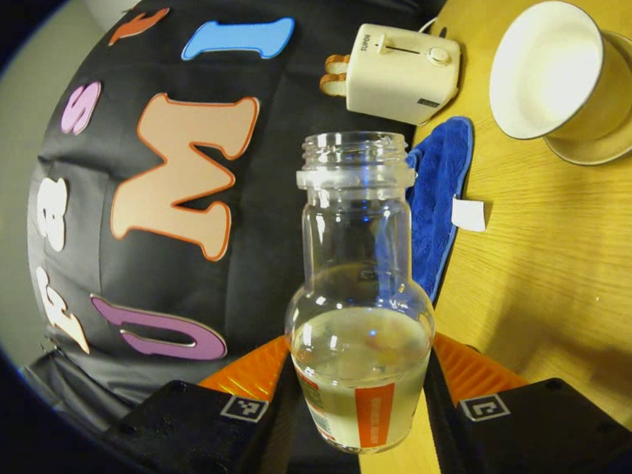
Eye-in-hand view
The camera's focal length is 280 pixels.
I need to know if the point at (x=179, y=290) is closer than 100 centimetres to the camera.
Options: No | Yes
Yes
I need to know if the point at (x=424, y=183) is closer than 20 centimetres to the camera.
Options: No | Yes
No
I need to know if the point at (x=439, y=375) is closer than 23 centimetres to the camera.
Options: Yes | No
Yes
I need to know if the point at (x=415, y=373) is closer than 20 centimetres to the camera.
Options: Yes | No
Yes
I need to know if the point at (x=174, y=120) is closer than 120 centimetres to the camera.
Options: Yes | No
Yes
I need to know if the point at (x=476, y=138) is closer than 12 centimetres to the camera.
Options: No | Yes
No
